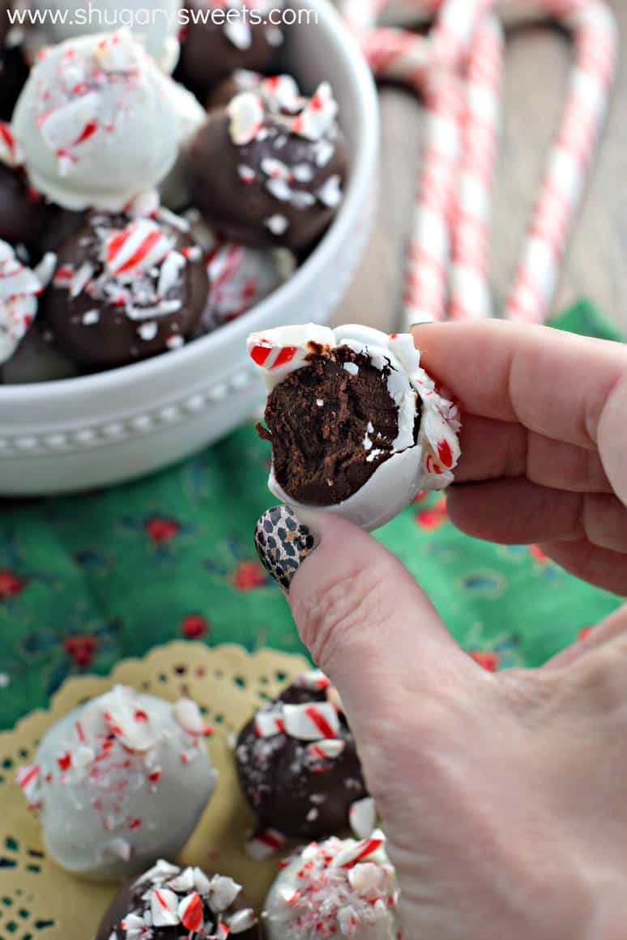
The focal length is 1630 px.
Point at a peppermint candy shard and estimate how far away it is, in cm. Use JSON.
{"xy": [311, 721], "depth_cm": 32.0}
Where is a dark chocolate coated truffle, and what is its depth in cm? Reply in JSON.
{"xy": [300, 763], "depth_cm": 31.8}
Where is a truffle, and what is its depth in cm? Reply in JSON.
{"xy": [353, 420], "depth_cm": 26.4}
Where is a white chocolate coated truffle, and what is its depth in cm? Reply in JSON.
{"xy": [406, 397], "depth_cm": 26.7}
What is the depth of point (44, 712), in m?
0.34
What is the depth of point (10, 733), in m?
0.34
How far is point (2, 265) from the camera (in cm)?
31.8
